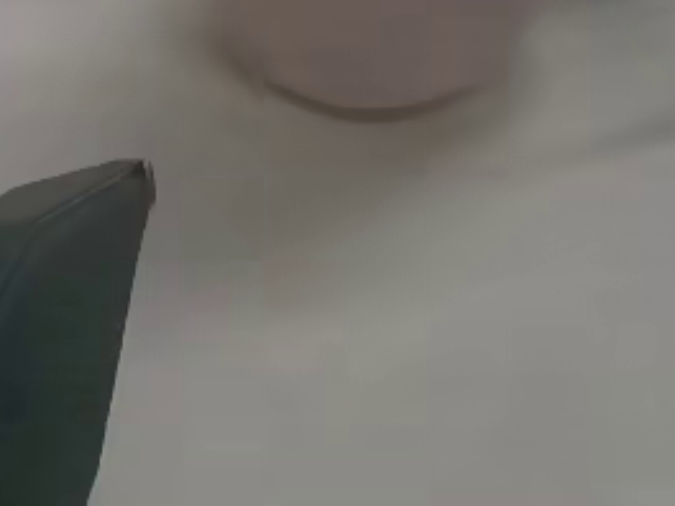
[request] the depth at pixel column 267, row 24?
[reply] approximately 8.7 inches
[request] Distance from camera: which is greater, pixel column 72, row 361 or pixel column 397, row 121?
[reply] pixel column 397, row 121
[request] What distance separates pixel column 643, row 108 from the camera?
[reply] approximately 9.8 inches
